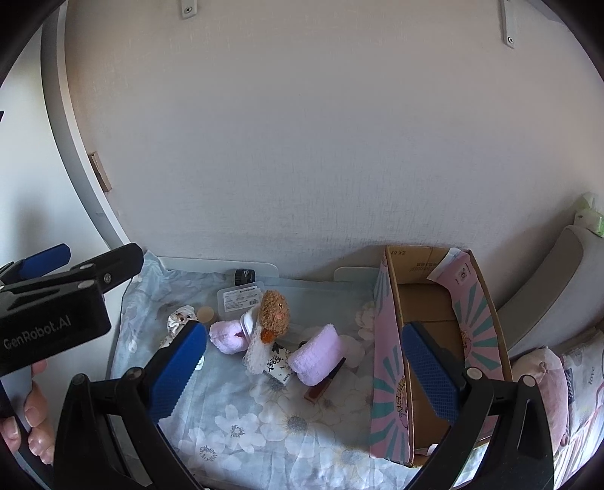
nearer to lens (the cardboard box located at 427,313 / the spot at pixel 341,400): spot at pixel 341,400
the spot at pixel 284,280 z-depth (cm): 39
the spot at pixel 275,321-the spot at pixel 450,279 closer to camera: spot at pixel 275,321
